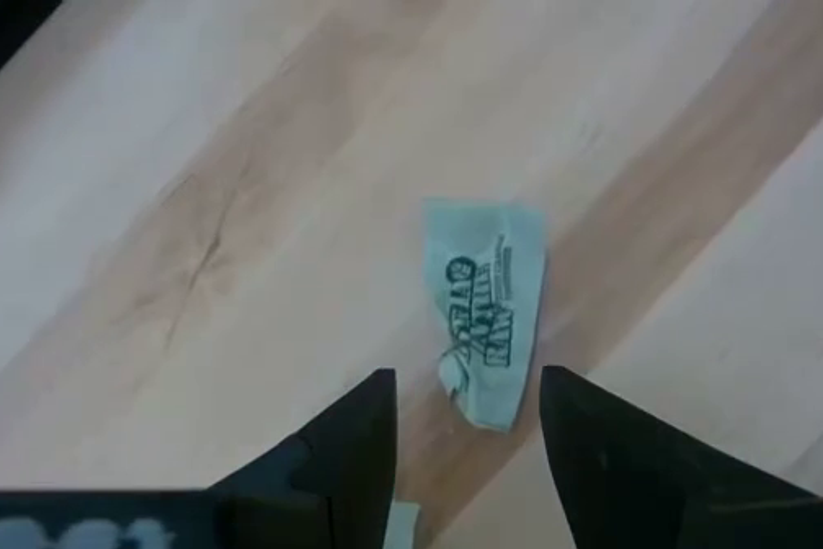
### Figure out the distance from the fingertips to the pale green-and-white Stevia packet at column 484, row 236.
~4.6 cm.

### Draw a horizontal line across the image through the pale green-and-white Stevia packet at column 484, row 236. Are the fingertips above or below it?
Below.

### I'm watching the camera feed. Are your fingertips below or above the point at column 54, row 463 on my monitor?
Above.

